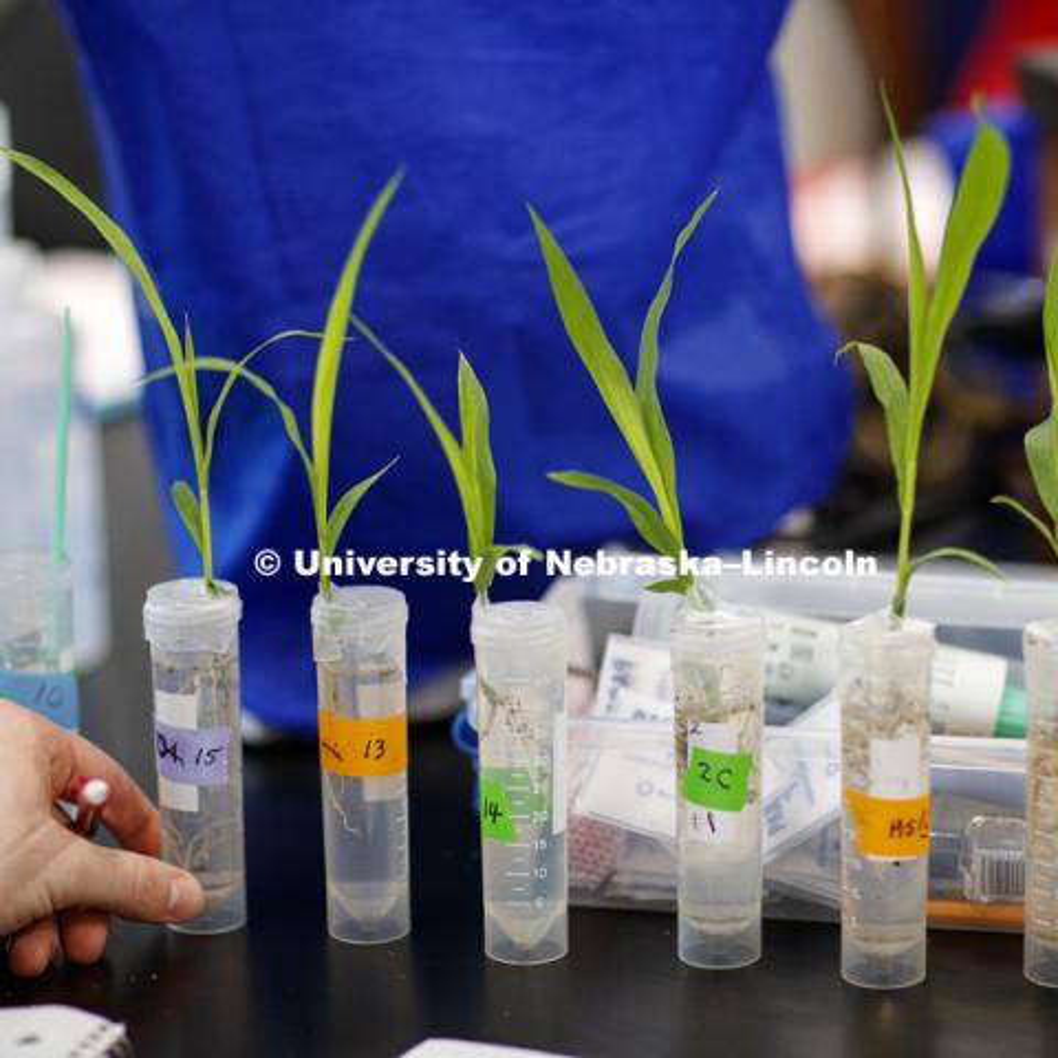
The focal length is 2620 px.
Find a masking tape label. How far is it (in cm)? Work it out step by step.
Pixel: (179, 721)
Edges: (168, 691), (177, 810)
Size in the image = √((177 - 168)² + (810 - 691)²) = 119 px
Real size ≈ 3.9 cm
Depth = focal length · real size / size in the image = 2620 · 3.9 / 119 = 85.9 cm
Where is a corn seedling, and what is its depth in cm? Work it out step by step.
Pixel: (933, 327)
Edges: (893, 613), (981, 115)
Size in the image = √((981 - 893)² + (613 - 115)²) = 506 px
Real size ≈ 15.0 cm
Depth = focal length · real size / size in the image = 2620 · 15.0 / 506 = 77.7 cm
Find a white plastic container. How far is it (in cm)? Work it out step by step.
Pixel: (521, 779)
Edges: (516, 602), (525, 964)
Size in the image = √((525 - 516)² + (964 - 602)²) = 362 px
Real size ≈ 11.5 cm
Depth = focal length · real size / size in the image = 2620 · 11.5 / 362 = 83.2 cm
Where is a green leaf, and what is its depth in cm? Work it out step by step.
Pixel: (338, 344)
Edges: (320, 543), (395, 173)
Size in the image = √((395 - 320)² + (543 - 173)²) = 378 px
Real size ≈ 11.8 cm
Depth = focal length · real size / size in the image = 2620 · 11.8 / 378 = 81.8 cm
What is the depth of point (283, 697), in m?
1.04
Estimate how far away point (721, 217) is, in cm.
108.0
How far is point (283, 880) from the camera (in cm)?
91.6
